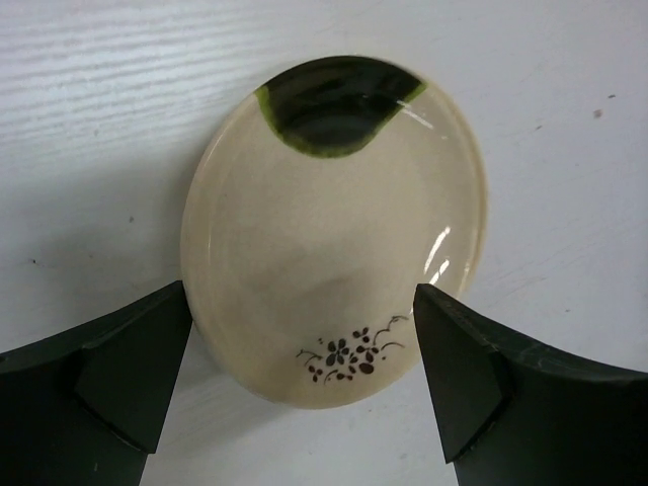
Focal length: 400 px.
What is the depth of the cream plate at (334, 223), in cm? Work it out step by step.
Real size ≈ 15.4 cm
Edge pixels: (234, 376), (424, 80)
Size in pixels = sqrt((424 - 234)^2 + (376 - 80)^2) = 352 px
Distance from the camera = focal length * real size / size in pixels = 400 * 15.4 / 352 = 17.5 cm
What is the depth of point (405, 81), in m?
0.173
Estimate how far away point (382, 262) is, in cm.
21.0
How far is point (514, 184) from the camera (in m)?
0.239
